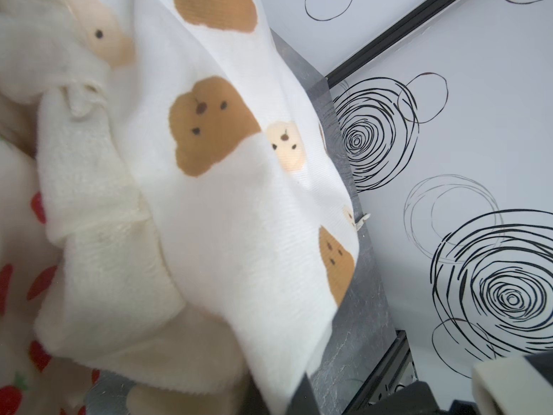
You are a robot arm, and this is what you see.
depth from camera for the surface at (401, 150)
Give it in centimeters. 64.7 cm
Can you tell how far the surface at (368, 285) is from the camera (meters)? 0.557 m
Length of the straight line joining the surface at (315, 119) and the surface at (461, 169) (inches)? 21.5 in
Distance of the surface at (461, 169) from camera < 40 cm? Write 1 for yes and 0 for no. 0
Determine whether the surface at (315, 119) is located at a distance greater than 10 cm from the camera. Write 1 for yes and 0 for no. 1
